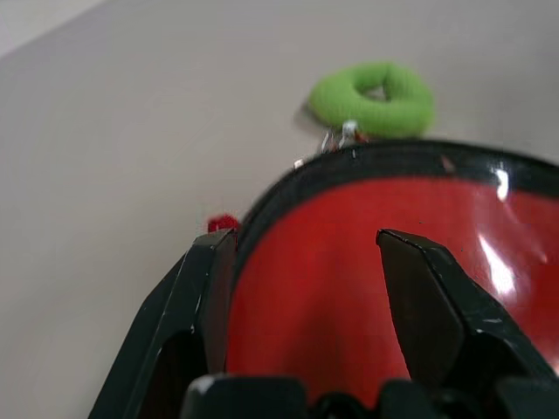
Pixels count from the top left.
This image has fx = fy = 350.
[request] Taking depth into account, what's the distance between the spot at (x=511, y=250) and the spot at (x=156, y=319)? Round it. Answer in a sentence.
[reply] The spot at (x=511, y=250) and the spot at (x=156, y=319) sit about 15 cm from each other.
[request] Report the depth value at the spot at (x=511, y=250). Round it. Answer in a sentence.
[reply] From the lens, the spot at (x=511, y=250) is about 15 cm away.
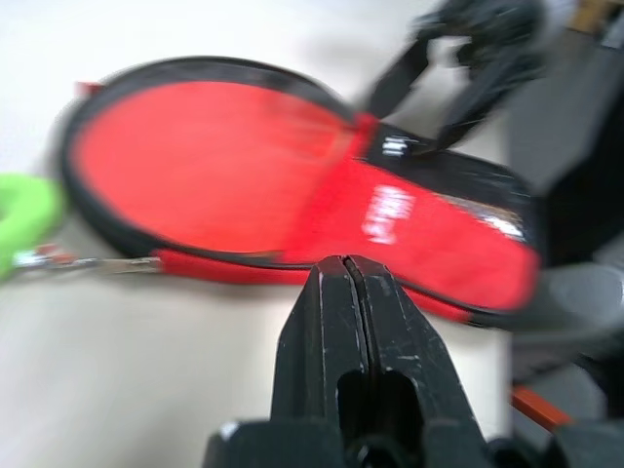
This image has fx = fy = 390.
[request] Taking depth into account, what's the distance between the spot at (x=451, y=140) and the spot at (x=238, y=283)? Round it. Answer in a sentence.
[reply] The spot at (x=451, y=140) and the spot at (x=238, y=283) sit about 15 cm from each other.
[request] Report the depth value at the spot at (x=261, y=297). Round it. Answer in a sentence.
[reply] From the lens, the spot at (x=261, y=297) is about 18 cm away.
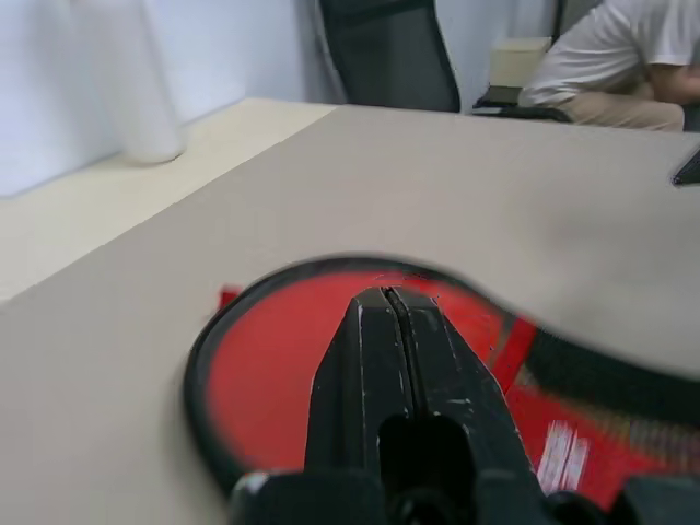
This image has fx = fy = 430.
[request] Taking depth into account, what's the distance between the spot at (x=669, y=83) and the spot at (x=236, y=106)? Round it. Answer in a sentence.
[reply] The spot at (x=669, y=83) and the spot at (x=236, y=106) sit about 113 cm from each other.
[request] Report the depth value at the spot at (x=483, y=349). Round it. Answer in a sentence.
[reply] From the lens, the spot at (x=483, y=349) is about 23 cm away.
